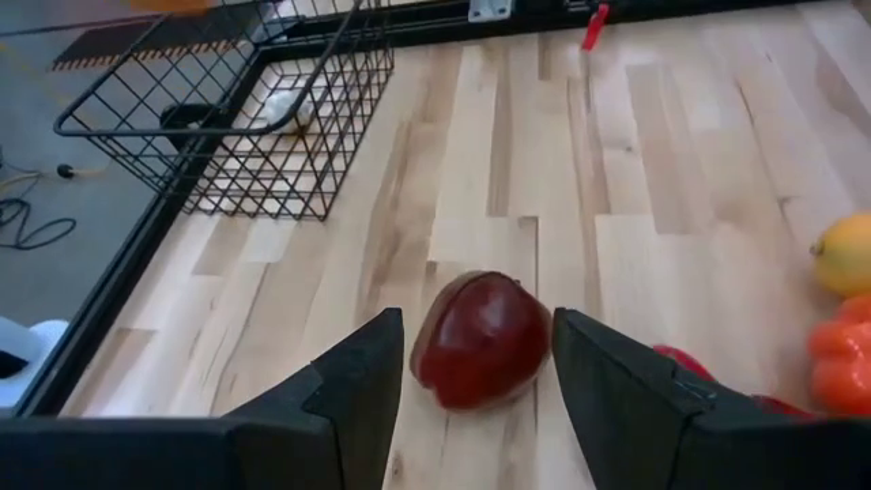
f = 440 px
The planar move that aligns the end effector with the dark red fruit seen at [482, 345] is 0.01 m right and 0.07 m down.
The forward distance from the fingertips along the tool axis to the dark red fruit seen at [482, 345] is 0.11 m.
